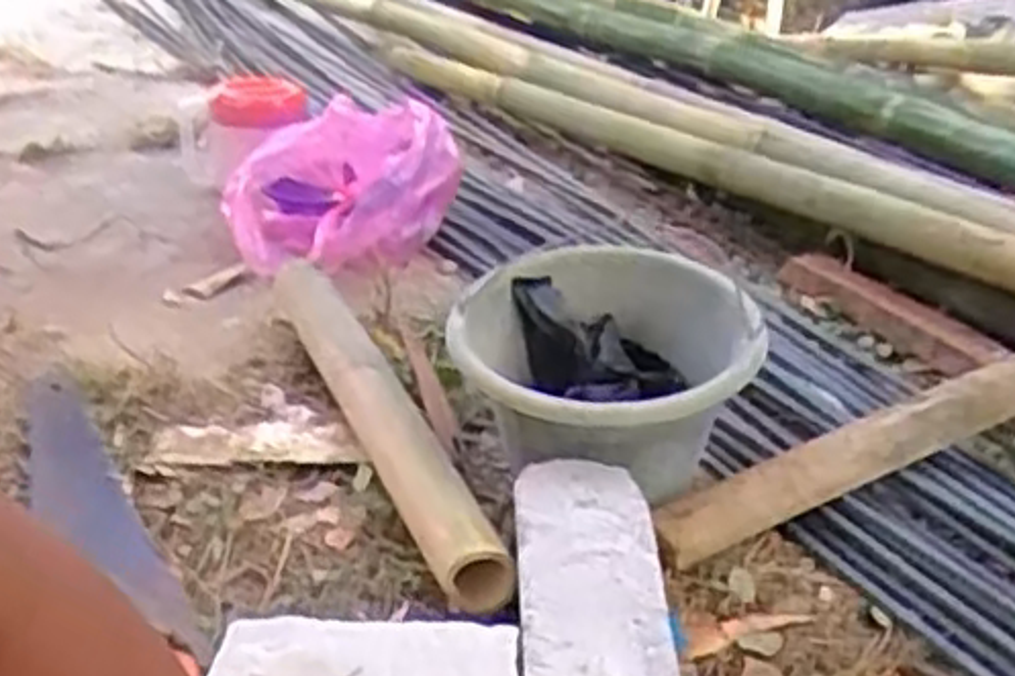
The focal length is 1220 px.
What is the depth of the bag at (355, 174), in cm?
151.7
